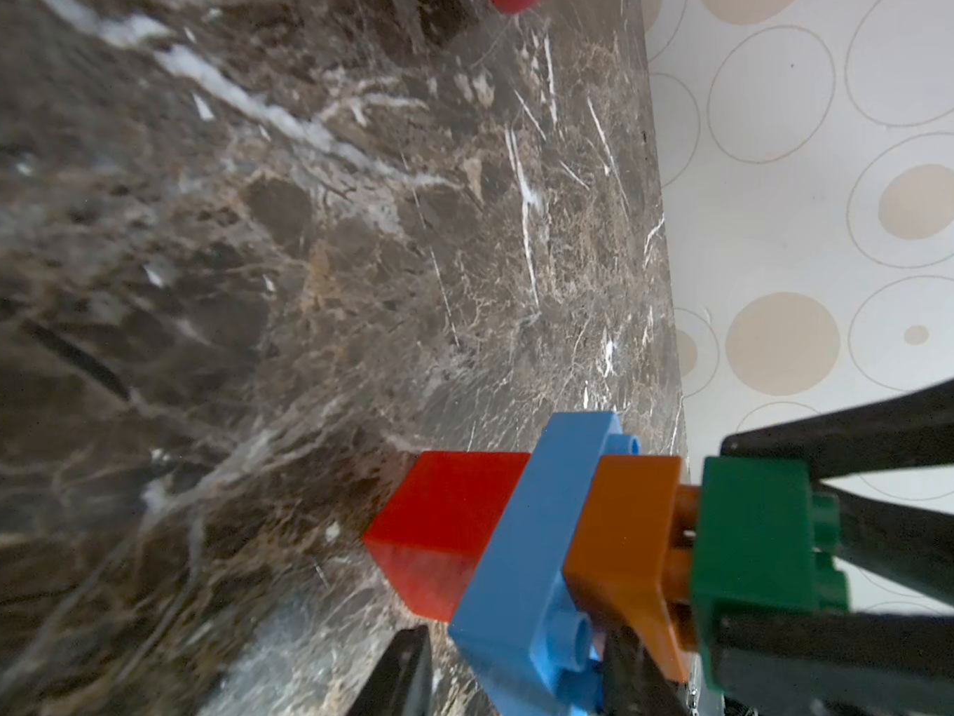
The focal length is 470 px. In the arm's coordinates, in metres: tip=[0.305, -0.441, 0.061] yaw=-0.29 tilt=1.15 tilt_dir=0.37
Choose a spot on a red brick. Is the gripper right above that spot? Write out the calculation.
Red brick: pixel (444, 527)
Going straight down, the gripper lands at: (512, 652)
Offset right in the image ≈ 0.008 m (measured parallel to the ground, though from here the point appears left of the landing spot)
Offset up in the image ≈ 0.020 m
Image right, in the arm's axes = (cos(yaw), sin(yaw)) = (cos(-0.29), sin(-0.29)) = (0.958, -0.286)
Image up, in the arm's axes = (-sin(yaw), cos(yaw)) = (0.286, 0.958)
Move = offset right × image right + offset up × image up = 0.008 × (0.958, -0.286) + 0.020 × (0.286, 0.958) = (0.013, 0.017) m
New position = tip + move = (0.305, -0.441) + (0.013, 0.017) = (0.318, -0.424) m
Length of the move = √(0.013² + 0.017²) = 0.021 m
Lined up (within 0.02 m)? 0.021 ≥ 0.02, so no
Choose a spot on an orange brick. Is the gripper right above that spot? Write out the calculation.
Orange brick: pixel (629, 540)
Going straight down, the gripper lands at: (512, 652)
Offset right in the image ≈ 0.007 m
Offset up in the image ≈ 0.021 m
Image right, in the arm's axes = (cos(yaw), sin(yaw)) = (cos(-0.29), sin(-0.29)) = (0.958, -0.286)
Image up, in the arm's axes = (-sin(yaw), cos(yaw)) = (0.286, 0.958)
Move = offset right × image right + offset up × image up = 0.007 × (0.958, -0.286) + 0.021 × (0.286, 0.958) = (0.013, 0.018) m
New position = tip + move = (0.305, -0.441) + (0.013, 0.018) = (0.318, -0.423) m
Length of the move = √(0.013² + 0.018²) = 0.022 m
Lined up (within 0.02 m)? 0.022 ≥ 0.02, so no
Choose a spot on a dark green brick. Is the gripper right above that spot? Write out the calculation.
Dark green brick: pixel (755, 540)
Going straight down, the gripper lands at: (512, 652)
Offset right in the image ≈ 0.009 m
Offset up in the image ≈ 0.022 m
Image right, in the arm's axes = (cos(yaw), sin(yaw)) = (cos(-0.29), sin(-0.29)) = (0.958, -0.286)
Image up, in the arm's axes = (-sin(yaw), cos(yaw)) = (0.286, 0.958)
Move = offset right × image right + offset up × image up = 0.009 × (0.958, -0.286) + 0.022 × (0.286, 0.958) = (0.015, 0.019) m
New position = tip + move = (0.305, -0.441) + (0.015, 0.019) = (0.320, -0.422) m
Length of the move = √(0.015² + 0.019²) = 0.024 m
Lined up (within 0.02 m)? 0.024 ≥ 0.02, so no
